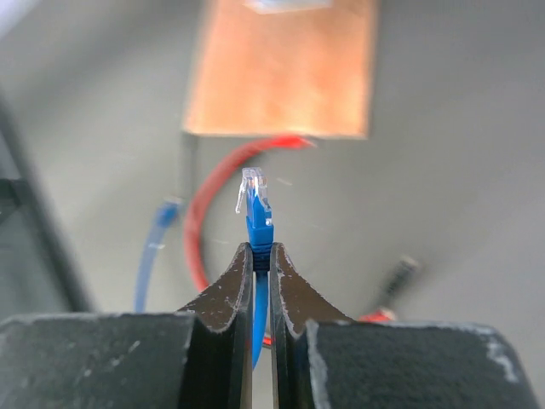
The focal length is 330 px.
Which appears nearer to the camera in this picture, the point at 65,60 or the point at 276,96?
the point at 276,96

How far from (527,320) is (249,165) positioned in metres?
0.327

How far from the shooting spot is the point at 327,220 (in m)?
0.376

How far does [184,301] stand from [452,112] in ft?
1.235

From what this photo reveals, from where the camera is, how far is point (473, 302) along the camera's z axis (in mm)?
322

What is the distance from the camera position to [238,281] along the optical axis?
105 millimetres

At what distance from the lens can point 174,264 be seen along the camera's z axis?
419mm

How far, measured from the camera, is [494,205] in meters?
0.333

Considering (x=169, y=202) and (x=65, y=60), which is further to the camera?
(x=65, y=60)

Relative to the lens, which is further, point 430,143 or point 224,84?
point 224,84

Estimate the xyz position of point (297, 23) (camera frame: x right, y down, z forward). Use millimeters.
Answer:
(32, -233, 420)

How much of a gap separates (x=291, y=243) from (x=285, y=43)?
25.1 centimetres

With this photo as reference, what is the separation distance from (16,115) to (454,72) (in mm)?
657

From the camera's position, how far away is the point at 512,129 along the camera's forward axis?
0.341 meters

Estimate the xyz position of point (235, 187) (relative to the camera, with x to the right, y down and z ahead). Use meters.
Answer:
(-0.046, -0.025, 0.414)

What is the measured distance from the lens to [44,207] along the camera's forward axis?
1.635 feet

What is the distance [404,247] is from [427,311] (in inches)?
2.63

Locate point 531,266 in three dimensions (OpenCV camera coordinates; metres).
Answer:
(0.248, 0.056, 0.315)

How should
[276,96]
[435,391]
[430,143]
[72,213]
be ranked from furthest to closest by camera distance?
[72,213], [276,96], [430,143], [435,391]

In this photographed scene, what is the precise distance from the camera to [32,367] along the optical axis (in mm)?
32

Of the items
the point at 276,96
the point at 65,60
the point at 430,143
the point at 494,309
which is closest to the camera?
the point at 494,309

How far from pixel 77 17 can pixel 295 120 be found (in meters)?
0.439

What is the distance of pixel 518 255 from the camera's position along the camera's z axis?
0.319 metres
